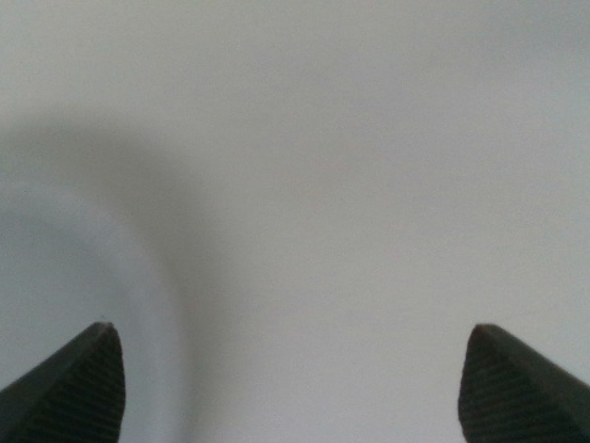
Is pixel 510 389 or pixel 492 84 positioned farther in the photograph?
pixel 492 84

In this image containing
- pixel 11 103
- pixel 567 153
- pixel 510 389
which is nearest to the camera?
pixel 510 389

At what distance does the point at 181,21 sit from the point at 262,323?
0.401ft

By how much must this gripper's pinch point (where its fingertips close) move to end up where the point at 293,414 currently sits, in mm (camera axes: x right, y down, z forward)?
(1, 42, 96)

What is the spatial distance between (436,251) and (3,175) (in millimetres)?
177

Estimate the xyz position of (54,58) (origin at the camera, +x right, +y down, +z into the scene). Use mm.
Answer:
(-98, -67, 222)

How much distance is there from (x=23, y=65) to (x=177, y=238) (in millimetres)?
97

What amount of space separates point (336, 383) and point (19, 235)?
0.462 feet

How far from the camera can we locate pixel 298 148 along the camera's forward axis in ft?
0.70

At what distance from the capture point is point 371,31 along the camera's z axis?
8.21 inches

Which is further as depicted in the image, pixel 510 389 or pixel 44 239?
pixel 44 239

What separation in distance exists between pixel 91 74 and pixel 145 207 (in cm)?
5.8

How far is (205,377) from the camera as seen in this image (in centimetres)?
21.7

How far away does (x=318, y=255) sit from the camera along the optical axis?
8.41 inches

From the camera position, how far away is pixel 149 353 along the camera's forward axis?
21.6 cm

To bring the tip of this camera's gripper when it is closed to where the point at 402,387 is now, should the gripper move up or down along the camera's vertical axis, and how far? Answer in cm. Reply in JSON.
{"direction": "down", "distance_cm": 2.9}

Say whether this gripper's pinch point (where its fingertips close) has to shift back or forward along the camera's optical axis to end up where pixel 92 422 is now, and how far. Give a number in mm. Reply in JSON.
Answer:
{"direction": "back", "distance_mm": 19}

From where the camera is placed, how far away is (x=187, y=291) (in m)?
0.22

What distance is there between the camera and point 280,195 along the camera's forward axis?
215mm

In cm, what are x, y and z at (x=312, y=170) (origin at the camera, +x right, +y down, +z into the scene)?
(0.7, -2.0, 21.3)

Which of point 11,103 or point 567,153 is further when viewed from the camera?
point 11,103

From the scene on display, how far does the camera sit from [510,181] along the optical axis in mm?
206

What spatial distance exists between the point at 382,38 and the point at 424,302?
0.10 metres

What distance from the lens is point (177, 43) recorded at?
21.7 centimetres

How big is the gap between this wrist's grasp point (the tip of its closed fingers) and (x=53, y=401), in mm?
51

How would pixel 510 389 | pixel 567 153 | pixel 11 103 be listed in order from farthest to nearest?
pixel 11 103
pixel 567 153
pixel 510 389

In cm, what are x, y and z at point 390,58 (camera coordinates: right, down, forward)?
(3.5, -6.0, 20.9)
